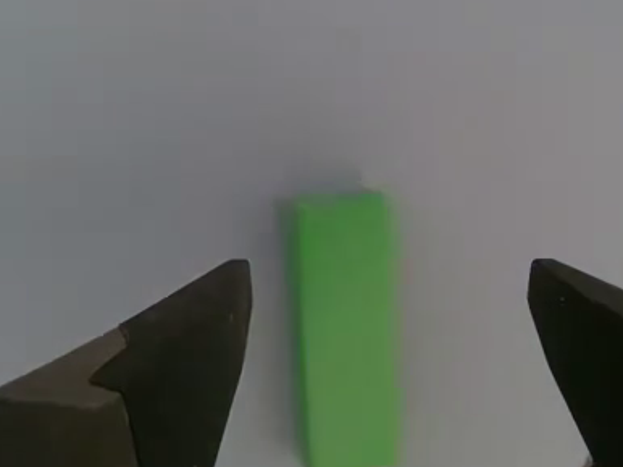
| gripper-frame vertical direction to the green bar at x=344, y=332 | down |
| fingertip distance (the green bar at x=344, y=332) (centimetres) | 4 |
